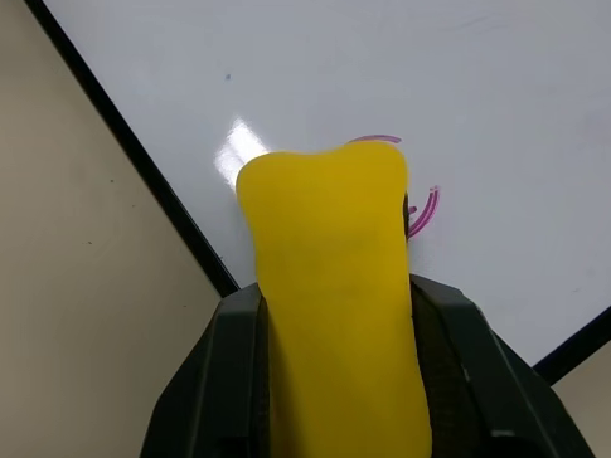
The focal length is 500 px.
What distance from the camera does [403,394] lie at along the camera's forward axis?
8.2 cm

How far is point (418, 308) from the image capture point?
0.09m

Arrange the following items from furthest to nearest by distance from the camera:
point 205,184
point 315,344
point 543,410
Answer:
point 205,184 > point 315,344 > point 543,410

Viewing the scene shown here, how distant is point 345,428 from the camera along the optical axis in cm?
8.2

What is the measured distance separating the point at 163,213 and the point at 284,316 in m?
0.05

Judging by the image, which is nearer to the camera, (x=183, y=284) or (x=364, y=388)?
(x=364, y=388)

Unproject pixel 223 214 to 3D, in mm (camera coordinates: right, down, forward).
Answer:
(-20, -3, 119)

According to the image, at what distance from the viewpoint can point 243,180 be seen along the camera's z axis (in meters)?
0.10

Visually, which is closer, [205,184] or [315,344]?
[315,344]

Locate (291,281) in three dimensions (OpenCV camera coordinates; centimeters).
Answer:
(-0.3, 1.0, 9.2)

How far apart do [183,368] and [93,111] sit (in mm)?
99

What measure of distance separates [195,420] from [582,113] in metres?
0.11

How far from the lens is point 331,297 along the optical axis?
0.294 ft

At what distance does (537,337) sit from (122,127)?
0.12 m

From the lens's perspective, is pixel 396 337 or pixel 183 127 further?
pixel 183 127

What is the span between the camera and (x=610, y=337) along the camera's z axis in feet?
0.32

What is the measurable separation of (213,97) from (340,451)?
94 mm

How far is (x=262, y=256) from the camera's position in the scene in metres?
0.09

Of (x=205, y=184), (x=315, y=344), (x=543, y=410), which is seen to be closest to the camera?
(x=543, y=410)

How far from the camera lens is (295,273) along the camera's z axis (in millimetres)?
92

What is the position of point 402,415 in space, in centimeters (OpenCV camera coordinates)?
(1.6, 3.1, 8.1)

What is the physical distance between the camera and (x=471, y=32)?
0.13 m

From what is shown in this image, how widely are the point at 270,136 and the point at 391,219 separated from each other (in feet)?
0.15
